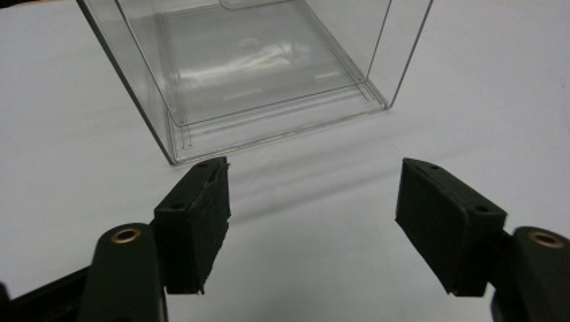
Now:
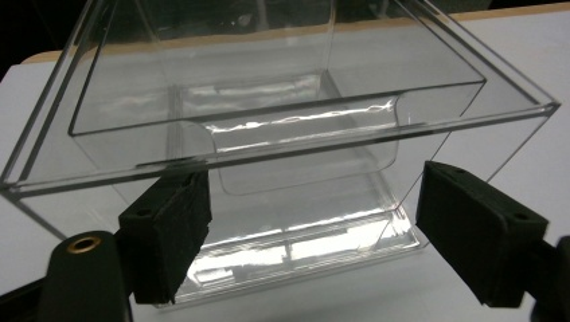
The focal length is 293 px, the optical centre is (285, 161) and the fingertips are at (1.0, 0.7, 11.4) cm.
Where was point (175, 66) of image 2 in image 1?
out of view
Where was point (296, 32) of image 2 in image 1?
out of view
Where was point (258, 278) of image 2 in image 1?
[253, 140]
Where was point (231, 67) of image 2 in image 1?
out of view
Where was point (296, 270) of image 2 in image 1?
[285, 131]
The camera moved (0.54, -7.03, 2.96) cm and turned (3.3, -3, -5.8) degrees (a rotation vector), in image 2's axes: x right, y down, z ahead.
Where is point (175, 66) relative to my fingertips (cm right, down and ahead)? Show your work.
In image 1: out of view, so can't triangulate
Depth by eye ≈ 24.8 cm
Right of the camera = (x − centre x) × depth ÷ focal length = (175 − 285) × 24.8 ÷ 293 = -9.3 cm
Down from the camera = (y − centre y) × depth ÷ focal length = (66 − 161) × 24.8 ÷ 293 = -8.0 cm
From the fingertips = (right, down, depth) − fingertips = (-9.3, -8.0, 24.8) − (1.0, 0.7, 11.4) = (-10.3, -8.7, 13.4) cm
Would closing now pinch that exact spot? no
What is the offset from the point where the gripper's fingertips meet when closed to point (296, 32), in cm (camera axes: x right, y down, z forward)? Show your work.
In image 1: out of view, so can't triangulate
Depth by eye ≈ 25.3 cm
Right of the camera = (x − centre x) × depth ÷ focal length = (296 − 285) × 25.3 ÷ 293 = 0.9 cm
Down from the camera = (y − centre y) × depth ÷ focal length = (32 − 161) × 25.3 ÷ 293 = -11.1 cm
From the fingertips = (right, down, depth) − fingertips = (0.9, -11.1, 25.3) − (1.0, 0.7, 11.4) = (-0.1, -11.8, 13.9) cm
Would closing now pinch that exact spot? no
